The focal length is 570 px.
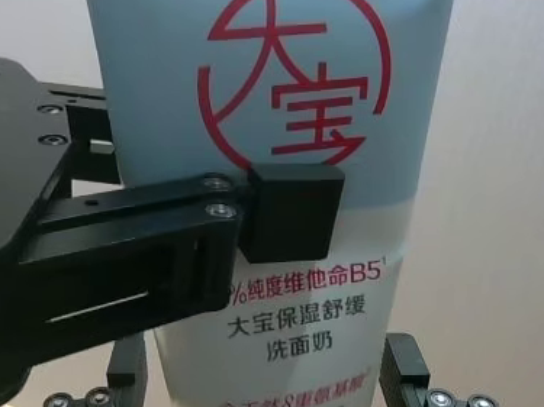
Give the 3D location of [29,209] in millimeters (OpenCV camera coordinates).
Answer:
(-39, 1, 89)

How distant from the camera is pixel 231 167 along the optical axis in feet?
0.325

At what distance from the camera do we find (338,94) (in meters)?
0.098

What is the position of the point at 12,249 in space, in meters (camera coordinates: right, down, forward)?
(-0.039, 0.007, 0.082)

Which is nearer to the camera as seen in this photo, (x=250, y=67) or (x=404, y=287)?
(x=250, y=67)

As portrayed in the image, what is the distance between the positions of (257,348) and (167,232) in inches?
1.63

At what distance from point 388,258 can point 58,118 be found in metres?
0.077

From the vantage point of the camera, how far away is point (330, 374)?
4.80 inches

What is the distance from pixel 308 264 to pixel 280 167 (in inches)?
0.83

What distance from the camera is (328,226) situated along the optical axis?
105 millimetres

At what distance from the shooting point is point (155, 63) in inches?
3.53

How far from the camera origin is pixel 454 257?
1.082ft

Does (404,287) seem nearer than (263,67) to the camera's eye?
No

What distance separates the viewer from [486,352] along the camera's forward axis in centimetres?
33.5

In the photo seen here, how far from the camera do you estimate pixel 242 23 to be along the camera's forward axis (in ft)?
0.285

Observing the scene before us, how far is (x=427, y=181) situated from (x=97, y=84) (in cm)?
20.9
